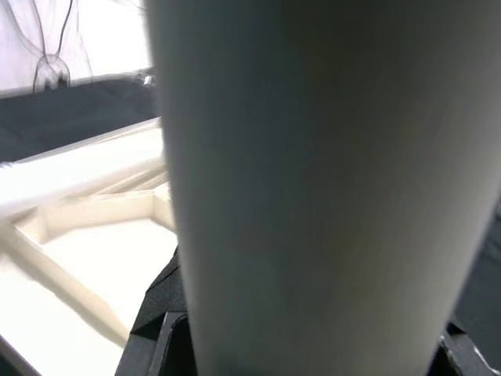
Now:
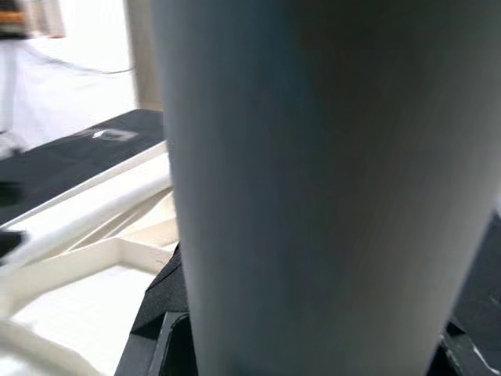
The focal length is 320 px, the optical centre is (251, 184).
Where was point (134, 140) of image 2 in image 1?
hidden
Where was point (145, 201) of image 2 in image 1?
hidden
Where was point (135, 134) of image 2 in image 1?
hidden
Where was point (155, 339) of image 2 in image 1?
on the gripper
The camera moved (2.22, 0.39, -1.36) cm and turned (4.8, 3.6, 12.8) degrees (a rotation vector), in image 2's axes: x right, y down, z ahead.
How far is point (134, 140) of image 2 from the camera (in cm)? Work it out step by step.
In image 1: hidden, so can't triangulate
Depth ~ 67.5 cm
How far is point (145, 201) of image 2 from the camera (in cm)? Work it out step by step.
In image 1: hidden, so can't triangulate
Depth ~ 39.3 cm
